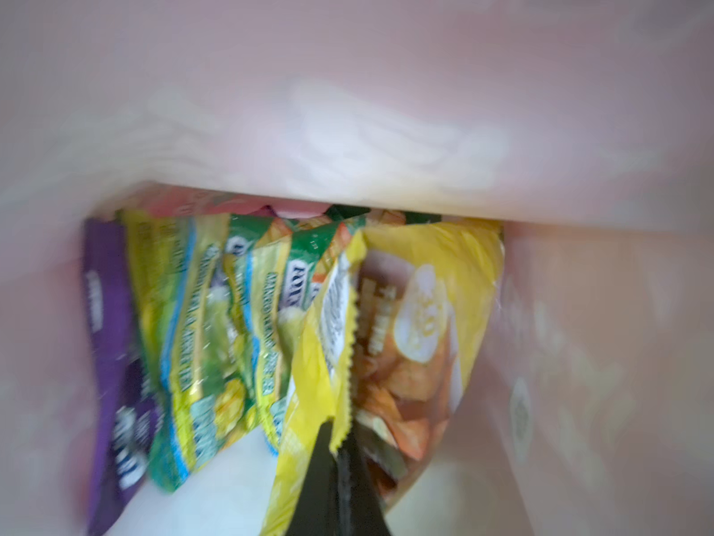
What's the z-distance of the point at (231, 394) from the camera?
About 6.5 inches.

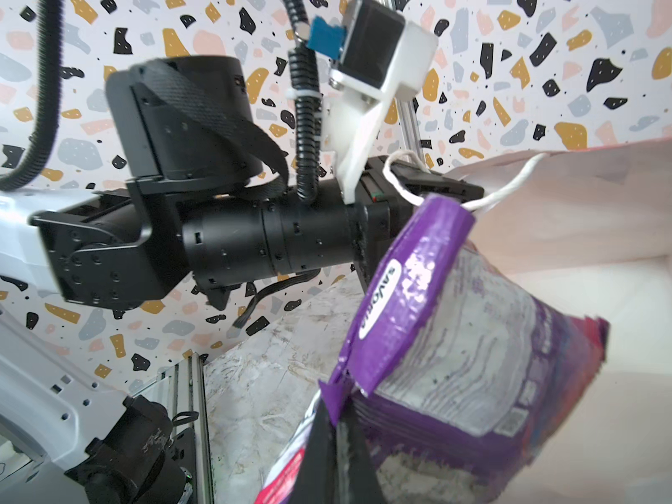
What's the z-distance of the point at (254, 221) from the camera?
About 6.6 inches.

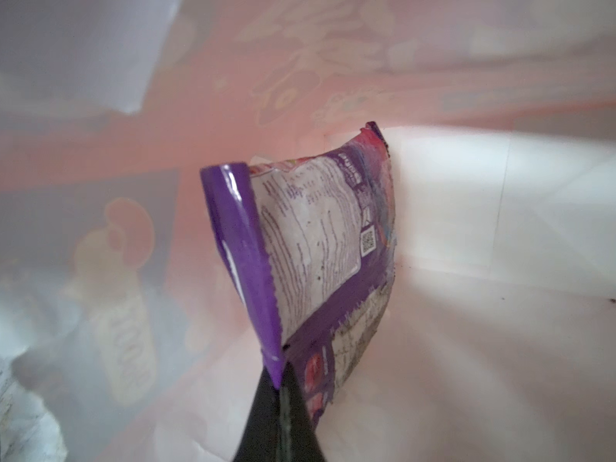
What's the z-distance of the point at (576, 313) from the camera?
About 7.6 inches.

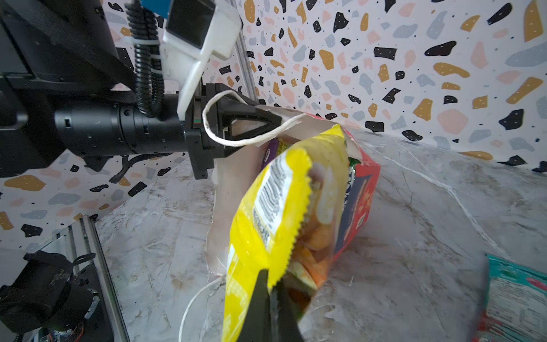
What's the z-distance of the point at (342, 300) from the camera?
About 12.0 inches.

